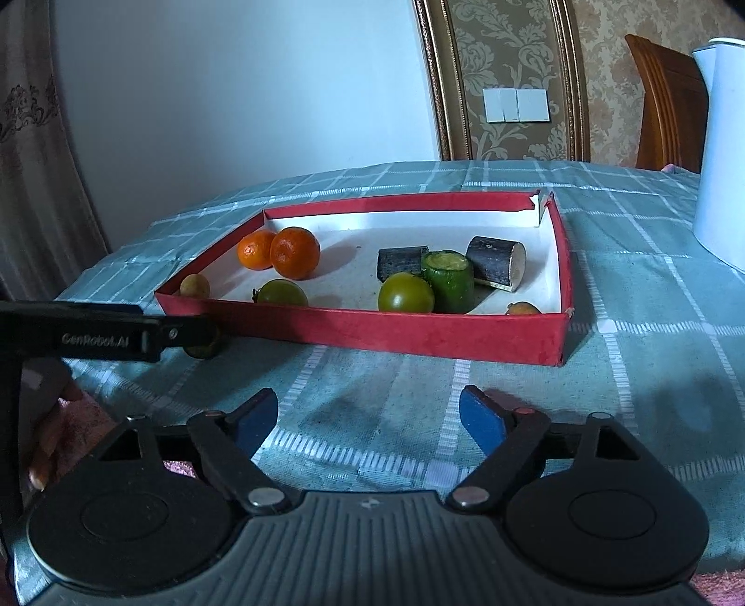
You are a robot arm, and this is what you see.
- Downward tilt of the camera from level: 33°
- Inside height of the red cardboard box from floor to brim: 3.2 centimetres
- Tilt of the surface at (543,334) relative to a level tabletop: 88°
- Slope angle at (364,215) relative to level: 69°
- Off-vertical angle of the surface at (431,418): 90°
